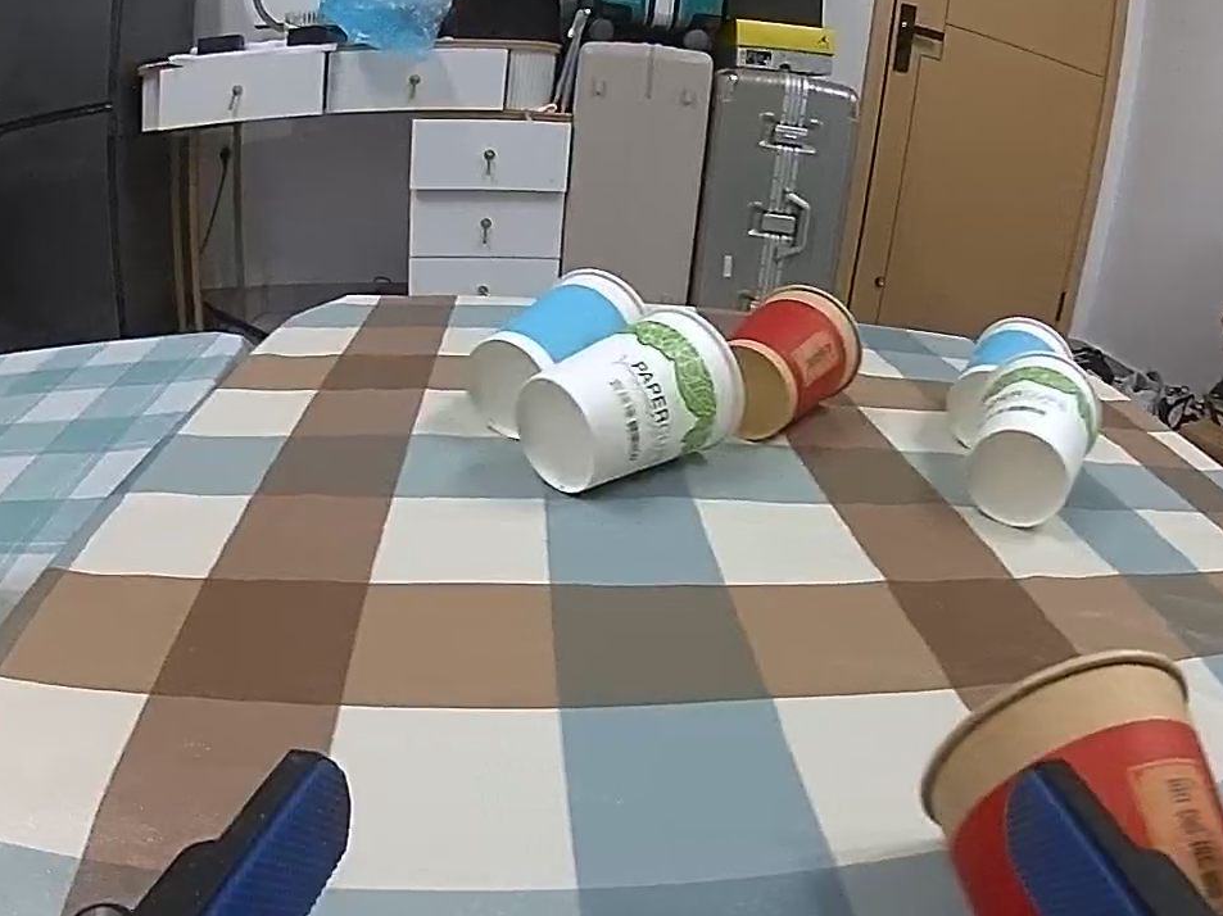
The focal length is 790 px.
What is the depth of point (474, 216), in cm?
159.4
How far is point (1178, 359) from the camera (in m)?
2.065
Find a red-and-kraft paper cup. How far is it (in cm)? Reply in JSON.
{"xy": [1113, 719], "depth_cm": 14.2}
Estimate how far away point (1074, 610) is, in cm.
30.6
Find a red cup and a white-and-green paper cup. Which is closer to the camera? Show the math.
Red cup: at (798, 348), depth ~ 40.3 cm
White-and-green paper cup: at (648, 394), depth ~ 33.0 cm
Depths: 33.0 < 40.3
Closer: white-and-green paper cup
